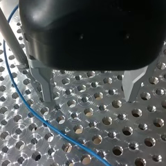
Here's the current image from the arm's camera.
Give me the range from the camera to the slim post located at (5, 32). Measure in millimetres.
The slim post located at (5, 32) sits about 202 millimetres away.

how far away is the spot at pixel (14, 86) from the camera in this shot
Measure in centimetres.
22.7 centimetres.

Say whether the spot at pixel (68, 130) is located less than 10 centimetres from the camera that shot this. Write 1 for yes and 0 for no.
0

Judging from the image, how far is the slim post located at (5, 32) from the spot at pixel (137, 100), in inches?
Estimated: 5.6 inches.

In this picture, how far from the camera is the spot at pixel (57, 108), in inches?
8.3 inches from the camera.

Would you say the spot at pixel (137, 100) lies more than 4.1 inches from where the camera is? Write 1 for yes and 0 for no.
1

